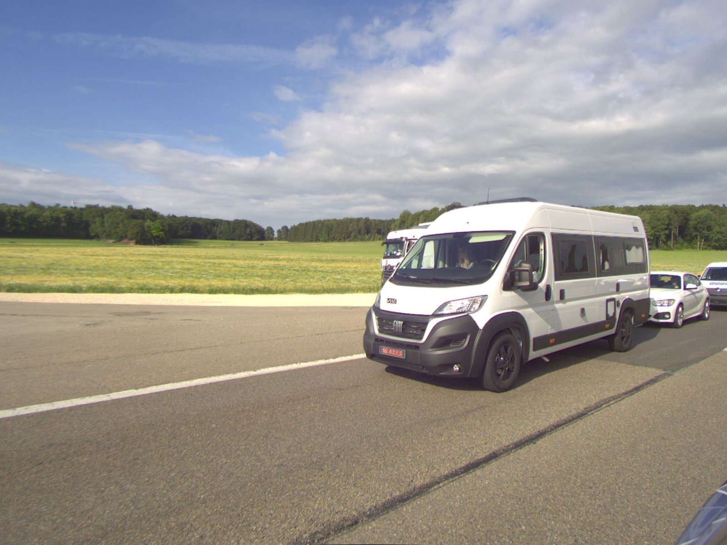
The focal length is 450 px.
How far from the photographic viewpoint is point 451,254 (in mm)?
7699

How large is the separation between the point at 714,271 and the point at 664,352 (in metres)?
13.3

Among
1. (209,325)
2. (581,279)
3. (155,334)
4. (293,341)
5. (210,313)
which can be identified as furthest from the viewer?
(210,313)

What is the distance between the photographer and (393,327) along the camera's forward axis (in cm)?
585

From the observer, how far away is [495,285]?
5482 mm

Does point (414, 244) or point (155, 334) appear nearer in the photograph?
point (414, 244)

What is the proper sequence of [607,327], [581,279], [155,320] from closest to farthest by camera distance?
[581,279], [607,327], [155,320]

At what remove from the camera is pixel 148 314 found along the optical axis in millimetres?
14042

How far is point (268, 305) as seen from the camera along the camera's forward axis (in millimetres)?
16986

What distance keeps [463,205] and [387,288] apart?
232 cm

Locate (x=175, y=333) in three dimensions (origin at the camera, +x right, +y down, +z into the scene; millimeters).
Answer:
(-4158, 1301, 10045)

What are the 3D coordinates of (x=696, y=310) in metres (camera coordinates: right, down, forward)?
(9.01, 0.99, 12.11)

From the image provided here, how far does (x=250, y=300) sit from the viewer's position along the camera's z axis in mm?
20166

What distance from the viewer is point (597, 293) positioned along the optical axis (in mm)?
7157

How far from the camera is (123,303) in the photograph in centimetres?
1755

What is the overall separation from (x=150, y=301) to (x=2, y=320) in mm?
6749

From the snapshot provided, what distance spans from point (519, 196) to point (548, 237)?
2.96 feet

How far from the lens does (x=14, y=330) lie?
34.1ft

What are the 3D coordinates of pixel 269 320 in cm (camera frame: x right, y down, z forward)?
(-260, 126, 1249)

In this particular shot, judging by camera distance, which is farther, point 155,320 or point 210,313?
point 210,313

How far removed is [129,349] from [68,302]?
12.4 meters

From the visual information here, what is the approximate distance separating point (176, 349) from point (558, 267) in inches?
258

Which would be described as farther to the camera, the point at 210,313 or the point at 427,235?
the point at 210,313
